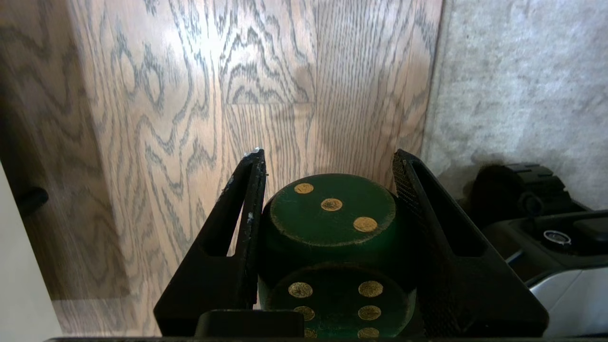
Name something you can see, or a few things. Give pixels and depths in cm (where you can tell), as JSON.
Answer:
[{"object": "dark green die", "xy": [333, 223]}, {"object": "wooden floor", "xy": [199, 94], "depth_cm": 42.6}]

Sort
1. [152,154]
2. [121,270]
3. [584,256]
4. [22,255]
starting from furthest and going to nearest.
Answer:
[121,270] → [152,154] → [22,255] → [584,256]

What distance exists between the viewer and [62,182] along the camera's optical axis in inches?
18.31

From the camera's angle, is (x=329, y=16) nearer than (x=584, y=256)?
No

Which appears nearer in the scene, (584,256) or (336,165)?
(584,256)

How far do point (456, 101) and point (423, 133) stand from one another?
0.210 feet

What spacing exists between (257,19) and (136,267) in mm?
453

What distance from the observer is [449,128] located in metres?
0.47

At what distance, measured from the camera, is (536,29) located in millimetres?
422

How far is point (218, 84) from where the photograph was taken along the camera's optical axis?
42.3 cm

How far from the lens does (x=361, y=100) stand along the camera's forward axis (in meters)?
0.45

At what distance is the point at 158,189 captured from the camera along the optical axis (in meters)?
0.48

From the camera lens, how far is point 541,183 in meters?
0.41

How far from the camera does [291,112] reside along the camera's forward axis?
449 mm

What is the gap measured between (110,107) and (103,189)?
134 mm

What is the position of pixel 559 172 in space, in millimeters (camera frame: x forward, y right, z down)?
(523, 436, -4)

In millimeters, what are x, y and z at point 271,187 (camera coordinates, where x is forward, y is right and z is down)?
(495, -50, 20)

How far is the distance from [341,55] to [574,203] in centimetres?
35.5
